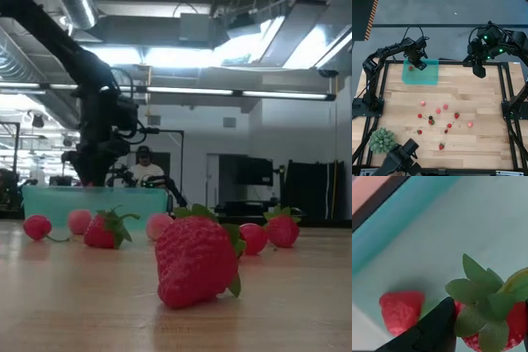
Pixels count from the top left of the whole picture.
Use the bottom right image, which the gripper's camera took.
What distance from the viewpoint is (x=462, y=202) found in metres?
0.15

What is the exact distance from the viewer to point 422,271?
0.552 feet

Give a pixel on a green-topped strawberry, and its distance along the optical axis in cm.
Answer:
(490, 321), 8.7 cm

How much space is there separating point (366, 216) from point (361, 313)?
0.07 metres

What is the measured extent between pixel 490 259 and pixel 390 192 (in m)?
0.08

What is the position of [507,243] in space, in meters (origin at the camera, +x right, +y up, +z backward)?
(0.047, 0.014, -0.157)

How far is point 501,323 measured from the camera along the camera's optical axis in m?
0.09

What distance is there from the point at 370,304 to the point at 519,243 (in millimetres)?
118

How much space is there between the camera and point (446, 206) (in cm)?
15.4

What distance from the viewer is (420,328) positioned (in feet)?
0.24

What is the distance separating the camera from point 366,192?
0.15 m

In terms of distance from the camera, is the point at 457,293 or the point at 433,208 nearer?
the point at 457,293

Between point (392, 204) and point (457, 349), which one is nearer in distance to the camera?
point (392, 204)

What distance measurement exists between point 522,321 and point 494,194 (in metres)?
0.09

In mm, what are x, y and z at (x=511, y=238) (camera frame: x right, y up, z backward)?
(50, 18, -156)

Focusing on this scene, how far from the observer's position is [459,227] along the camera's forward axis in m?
0.16

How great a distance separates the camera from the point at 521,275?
0.09 meters
